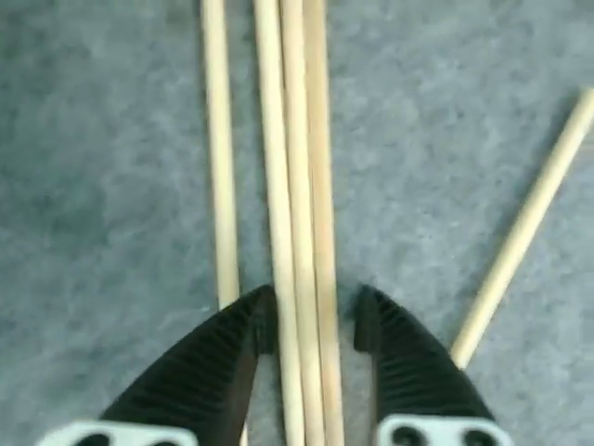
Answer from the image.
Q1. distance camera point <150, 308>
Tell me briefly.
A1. 14.2 cm or so.

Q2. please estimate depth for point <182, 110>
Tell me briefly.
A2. Maybe 13.3 cm.

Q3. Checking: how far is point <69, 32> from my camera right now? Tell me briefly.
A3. Point <69, 32> sits about 12.9 cm away.

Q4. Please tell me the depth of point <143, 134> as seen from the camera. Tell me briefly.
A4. About 13.4 cm from the camera.

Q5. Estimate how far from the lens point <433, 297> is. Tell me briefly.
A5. It's roughly 14.2 cm from the lens.

